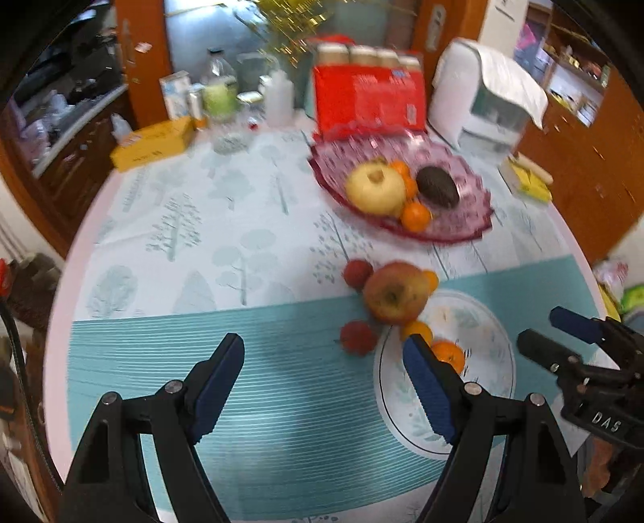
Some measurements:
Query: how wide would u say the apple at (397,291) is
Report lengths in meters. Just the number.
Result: 0.060
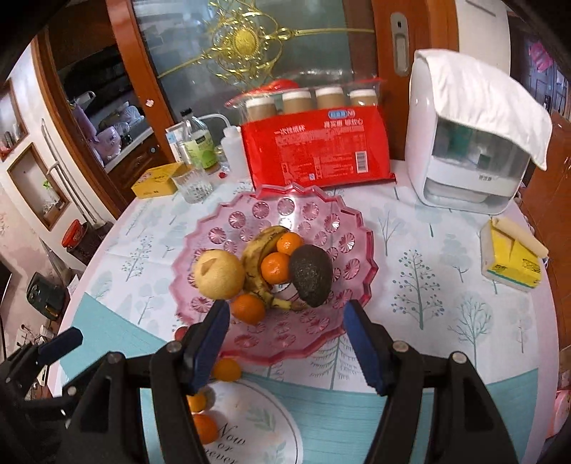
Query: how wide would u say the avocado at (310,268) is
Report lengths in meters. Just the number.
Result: 0.054
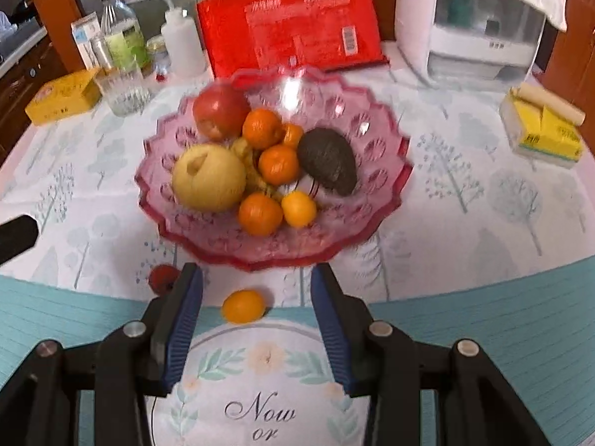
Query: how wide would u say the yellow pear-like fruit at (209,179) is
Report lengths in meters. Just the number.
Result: 0.070
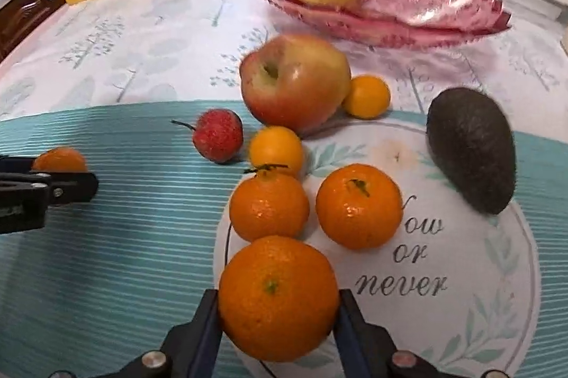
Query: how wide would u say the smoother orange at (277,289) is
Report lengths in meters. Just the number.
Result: 0.041
